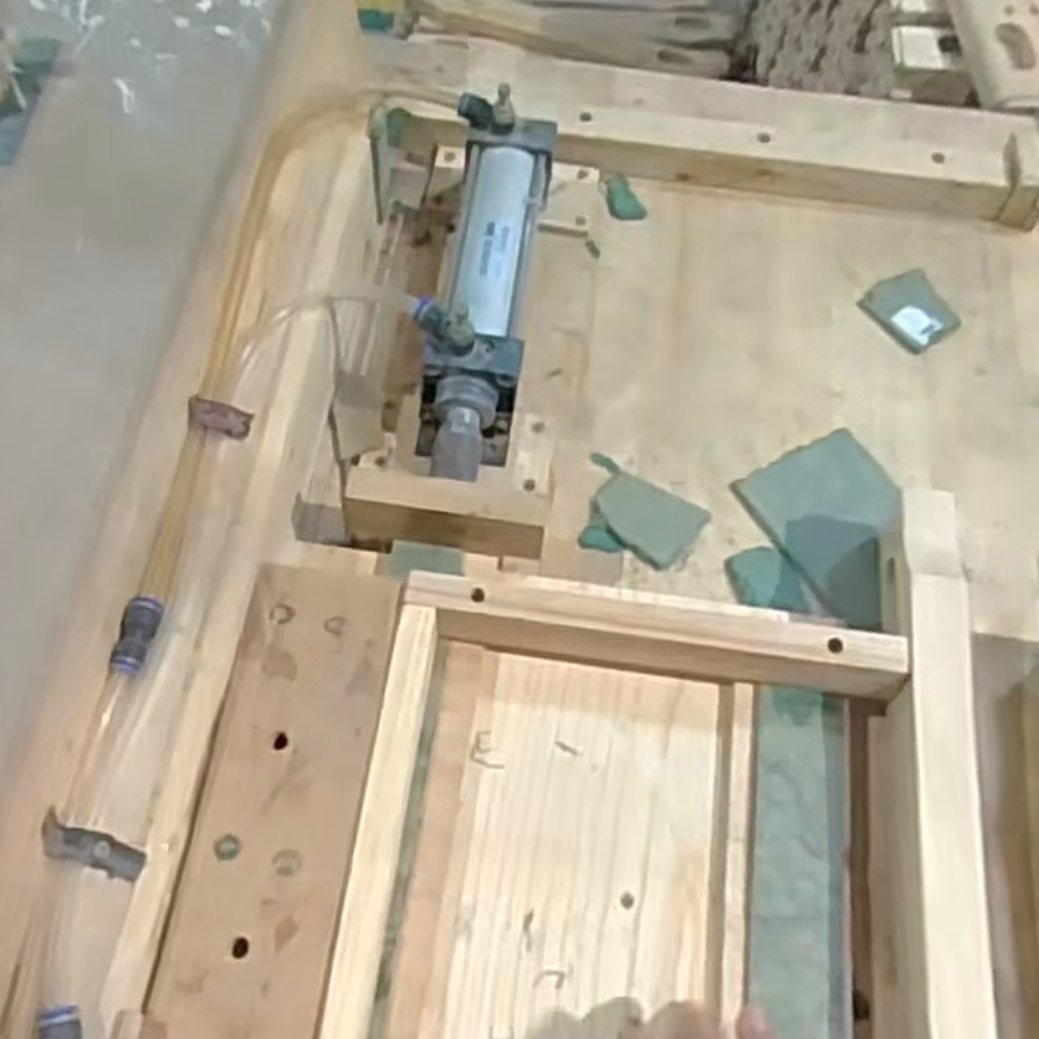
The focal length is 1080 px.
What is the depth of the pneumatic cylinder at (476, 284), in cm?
71.6
